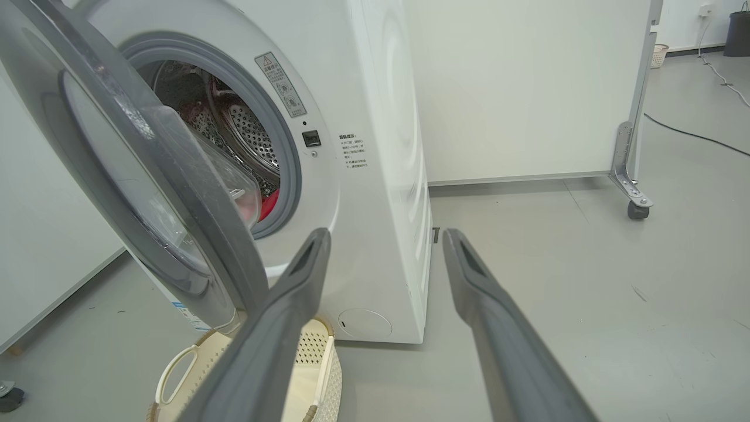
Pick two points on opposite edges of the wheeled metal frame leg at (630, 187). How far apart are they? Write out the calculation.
Physical span ≈ 25.8 cm
Edges: (617, 135), (638, 218)
Span in pixels = sqrt((638 - 617)^2 + (218 - 135)^2) = 86 px
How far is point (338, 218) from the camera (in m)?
0.445
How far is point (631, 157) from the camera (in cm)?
87.7
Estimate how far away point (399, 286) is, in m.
0.510
